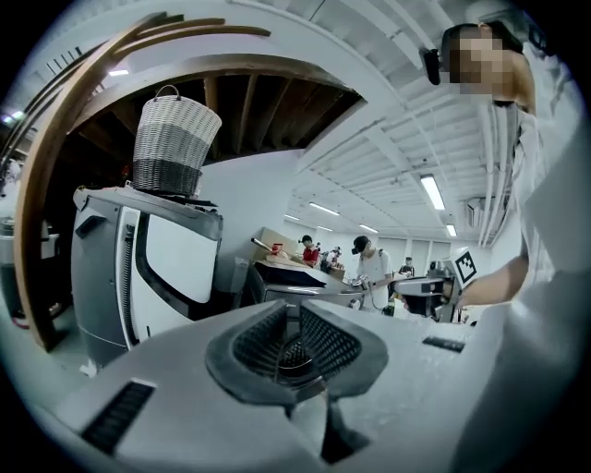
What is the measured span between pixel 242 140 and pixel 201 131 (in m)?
1.232

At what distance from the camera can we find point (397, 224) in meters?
4.566

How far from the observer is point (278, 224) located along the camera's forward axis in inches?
81.80

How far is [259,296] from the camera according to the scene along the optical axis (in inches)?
20.92

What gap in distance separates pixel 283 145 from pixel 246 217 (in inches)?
46.93

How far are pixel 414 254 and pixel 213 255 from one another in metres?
6.628

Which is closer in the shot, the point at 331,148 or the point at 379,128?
the point at 379,128

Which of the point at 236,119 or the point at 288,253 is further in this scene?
the point at 288,253

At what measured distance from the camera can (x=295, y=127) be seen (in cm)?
147.8

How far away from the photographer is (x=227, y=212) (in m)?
1.682

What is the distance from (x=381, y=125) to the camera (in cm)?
107.1

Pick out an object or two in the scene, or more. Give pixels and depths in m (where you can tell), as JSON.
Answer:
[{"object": "woven basket", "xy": [174, 140]}, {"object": "machine", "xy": [296, 283], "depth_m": 0.638}]

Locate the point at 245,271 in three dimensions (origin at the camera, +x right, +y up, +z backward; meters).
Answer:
(-0.513, -0.386, -1.402)

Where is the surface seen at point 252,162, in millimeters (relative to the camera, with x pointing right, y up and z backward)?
(-562, 987, -1735)

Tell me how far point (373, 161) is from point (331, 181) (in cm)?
117.3

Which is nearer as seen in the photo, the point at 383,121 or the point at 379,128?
the point at 383,121

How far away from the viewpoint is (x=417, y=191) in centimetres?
203.4

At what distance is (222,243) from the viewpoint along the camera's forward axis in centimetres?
168.7
